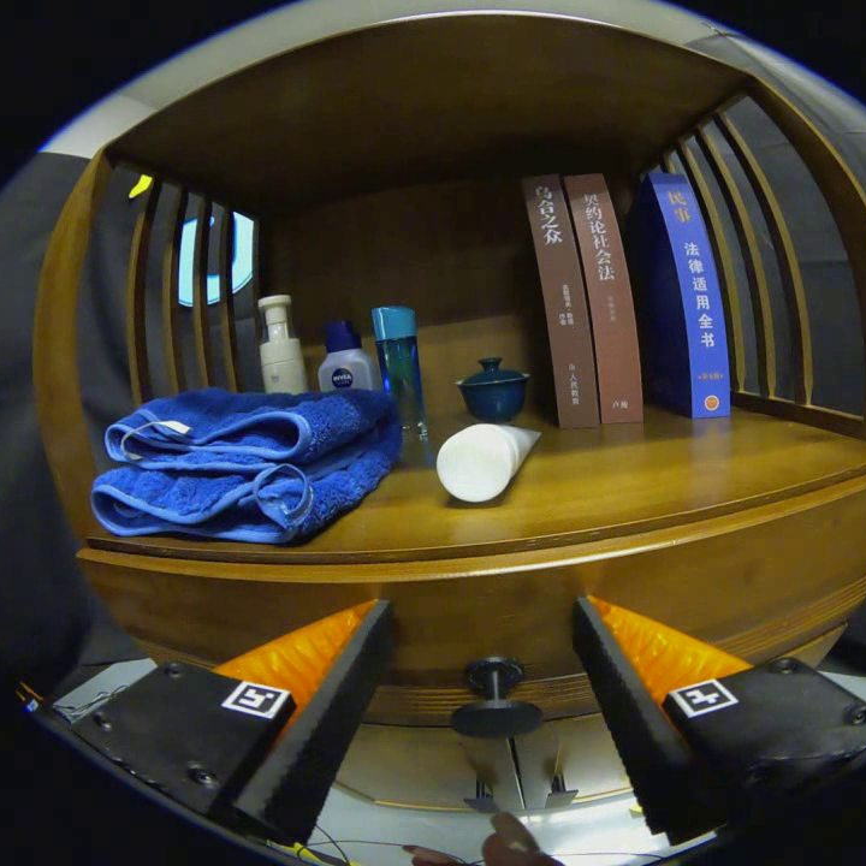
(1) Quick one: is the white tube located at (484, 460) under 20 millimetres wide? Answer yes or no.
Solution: No.
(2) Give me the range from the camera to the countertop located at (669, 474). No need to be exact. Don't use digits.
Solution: One hundred ninety-one millimetres.
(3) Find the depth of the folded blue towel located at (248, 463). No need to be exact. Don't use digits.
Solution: One hundred eighty-one millimetres.
